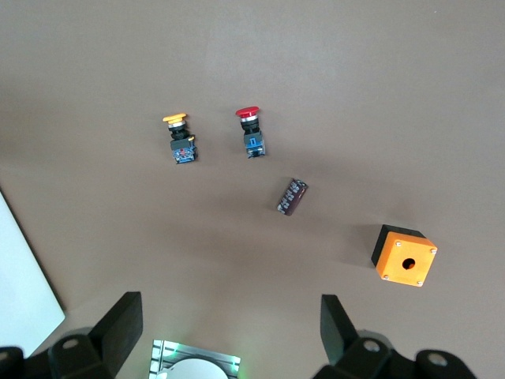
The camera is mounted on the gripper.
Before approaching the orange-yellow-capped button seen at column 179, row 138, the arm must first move 110 mm to the left and 106 mm up.
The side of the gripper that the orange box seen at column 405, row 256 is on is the right.
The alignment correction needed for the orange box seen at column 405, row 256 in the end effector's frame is 262 mm to the right and 87 mm down.
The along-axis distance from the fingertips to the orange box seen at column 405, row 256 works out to 326 mm.
